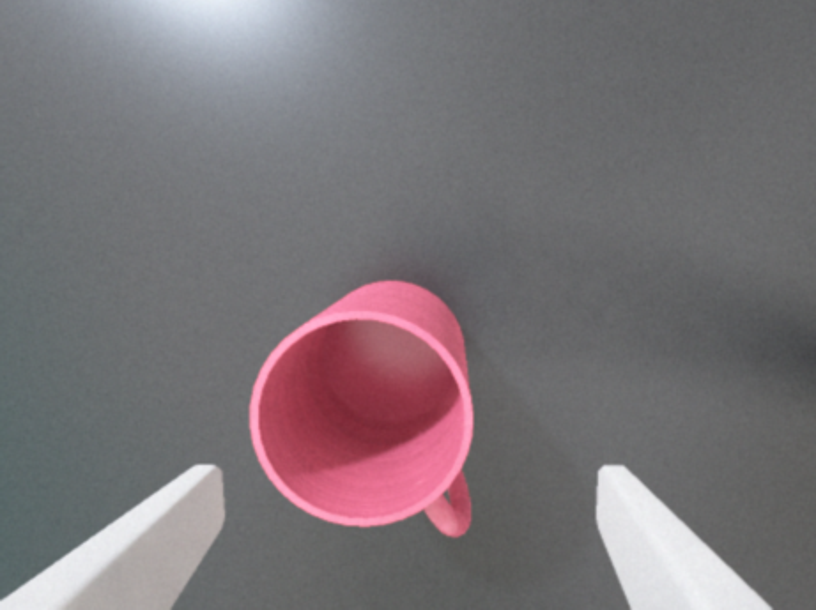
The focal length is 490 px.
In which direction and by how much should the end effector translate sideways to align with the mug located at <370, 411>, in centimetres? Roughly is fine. left by 4 centimetres
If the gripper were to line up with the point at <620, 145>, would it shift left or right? right
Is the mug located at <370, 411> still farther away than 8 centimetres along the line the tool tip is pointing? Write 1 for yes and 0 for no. 1
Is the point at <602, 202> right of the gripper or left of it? right
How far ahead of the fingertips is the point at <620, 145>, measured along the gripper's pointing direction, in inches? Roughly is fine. 7 inches
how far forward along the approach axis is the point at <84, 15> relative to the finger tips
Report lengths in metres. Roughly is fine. 0.17 metres
